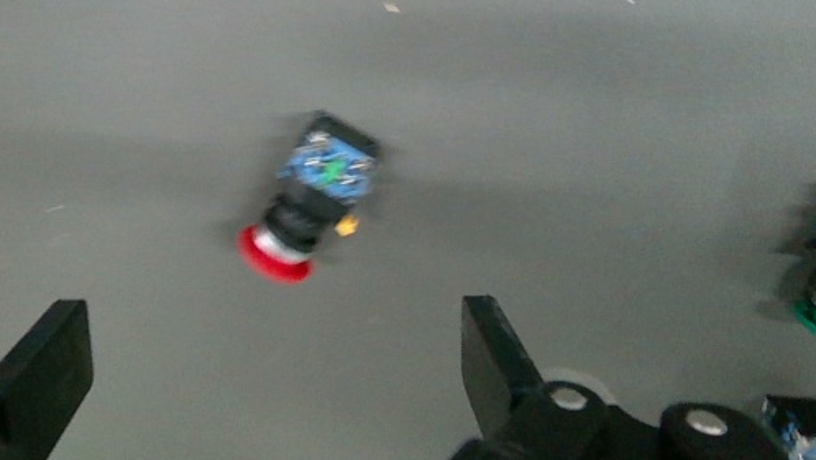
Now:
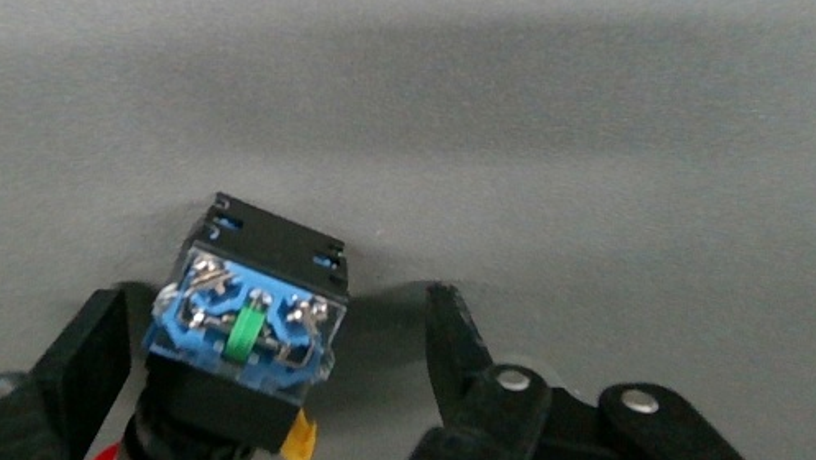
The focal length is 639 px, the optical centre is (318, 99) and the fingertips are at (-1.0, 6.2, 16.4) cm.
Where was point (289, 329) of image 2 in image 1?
[352, 171]
